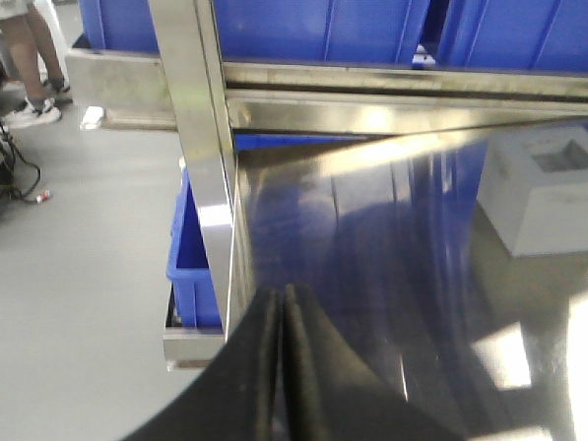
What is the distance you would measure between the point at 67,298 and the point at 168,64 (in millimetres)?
1176

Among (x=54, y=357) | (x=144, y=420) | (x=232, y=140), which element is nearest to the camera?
(x=232, y=140)

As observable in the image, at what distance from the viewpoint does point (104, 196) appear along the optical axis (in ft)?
6.154

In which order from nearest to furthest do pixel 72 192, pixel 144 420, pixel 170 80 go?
pixel 170 80 < pixel 144 420 < pixel 72 192

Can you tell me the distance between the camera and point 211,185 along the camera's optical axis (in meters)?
0.647

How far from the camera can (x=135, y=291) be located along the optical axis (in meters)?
1.502

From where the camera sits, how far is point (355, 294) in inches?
16.95

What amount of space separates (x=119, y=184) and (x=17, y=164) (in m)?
0.459

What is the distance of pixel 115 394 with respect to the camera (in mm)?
1248

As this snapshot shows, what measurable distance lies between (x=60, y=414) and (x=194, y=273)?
26.48 inches

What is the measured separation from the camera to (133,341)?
1.369m

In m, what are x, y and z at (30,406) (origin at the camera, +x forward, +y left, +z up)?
(1.230, 0.660, -0.464)

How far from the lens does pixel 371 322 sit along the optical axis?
1.338ft

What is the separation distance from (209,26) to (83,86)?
187 mm

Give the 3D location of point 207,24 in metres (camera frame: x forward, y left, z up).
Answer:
(0.524, 0.095, 0.216)

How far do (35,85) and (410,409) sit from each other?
8.894ft

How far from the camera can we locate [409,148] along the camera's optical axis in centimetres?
61.0

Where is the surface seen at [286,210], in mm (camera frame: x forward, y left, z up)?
(529, 9, 11)

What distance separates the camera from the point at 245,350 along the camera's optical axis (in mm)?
87

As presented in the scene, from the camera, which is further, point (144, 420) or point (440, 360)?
point (144, 420)

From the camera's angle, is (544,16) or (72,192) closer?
(544,16)

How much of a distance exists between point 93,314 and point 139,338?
182mm

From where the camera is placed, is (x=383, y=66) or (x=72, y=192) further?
(x=72, y=192)
